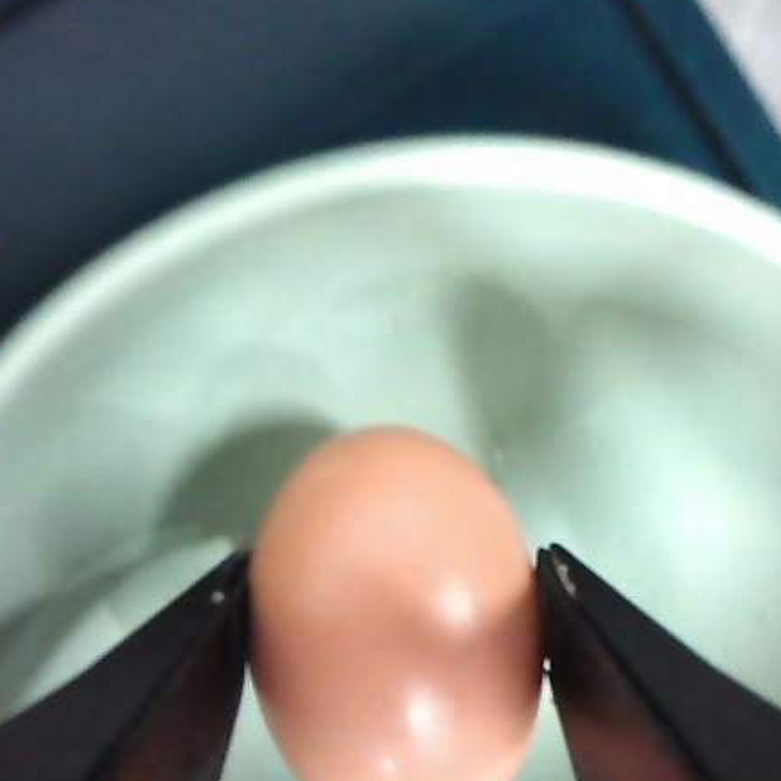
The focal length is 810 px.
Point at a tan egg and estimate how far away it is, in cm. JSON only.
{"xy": [395, 632], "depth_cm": 10.2}
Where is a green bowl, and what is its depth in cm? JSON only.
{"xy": [699, 404], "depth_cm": 12.5}
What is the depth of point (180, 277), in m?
0.090
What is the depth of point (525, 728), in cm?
10.9
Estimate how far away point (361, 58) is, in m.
0.140
